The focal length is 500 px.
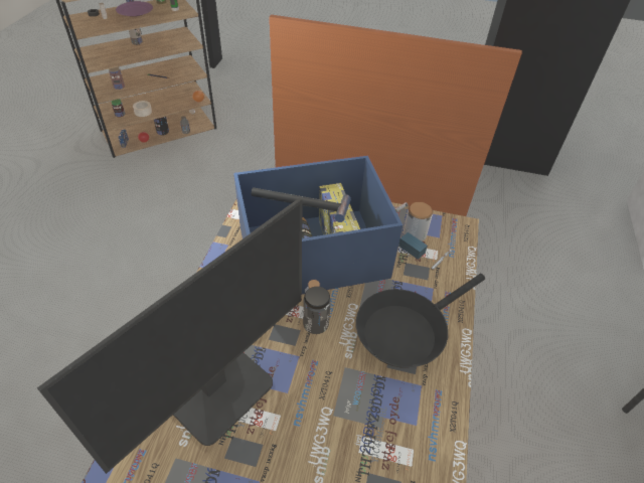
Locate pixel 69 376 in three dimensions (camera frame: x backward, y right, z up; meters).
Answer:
(-0.773, -0.386, -0.207)

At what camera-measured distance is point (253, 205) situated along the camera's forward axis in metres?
1.528

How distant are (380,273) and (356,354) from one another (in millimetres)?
259

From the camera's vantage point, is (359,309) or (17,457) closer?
(359,309)

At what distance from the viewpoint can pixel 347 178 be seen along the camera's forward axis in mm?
1543

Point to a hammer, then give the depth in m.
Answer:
[307, 201], 1.411 m

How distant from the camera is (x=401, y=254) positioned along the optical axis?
1540mm

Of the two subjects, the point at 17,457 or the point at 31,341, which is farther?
the point at 31,341

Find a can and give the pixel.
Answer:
(418,219)

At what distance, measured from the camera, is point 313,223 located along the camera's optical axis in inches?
63.42

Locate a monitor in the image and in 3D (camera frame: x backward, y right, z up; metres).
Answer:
(186, 350), at (-0.993, -0.266, -0.215)

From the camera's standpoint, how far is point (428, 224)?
60.14 inches

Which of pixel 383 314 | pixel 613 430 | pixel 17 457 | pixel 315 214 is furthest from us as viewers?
pixel 613 430

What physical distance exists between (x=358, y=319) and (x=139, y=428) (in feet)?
1.920

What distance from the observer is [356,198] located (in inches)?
63.61

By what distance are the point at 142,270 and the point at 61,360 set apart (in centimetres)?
57.4

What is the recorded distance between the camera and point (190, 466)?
1095 mm

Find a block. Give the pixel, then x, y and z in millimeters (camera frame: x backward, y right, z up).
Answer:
(413,246), at (-1516, 274, -14)

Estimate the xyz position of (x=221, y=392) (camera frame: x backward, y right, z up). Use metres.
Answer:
(-1.202, -0.239, -0.361)

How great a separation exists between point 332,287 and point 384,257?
0.567 feet

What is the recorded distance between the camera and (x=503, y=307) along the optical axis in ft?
8.258
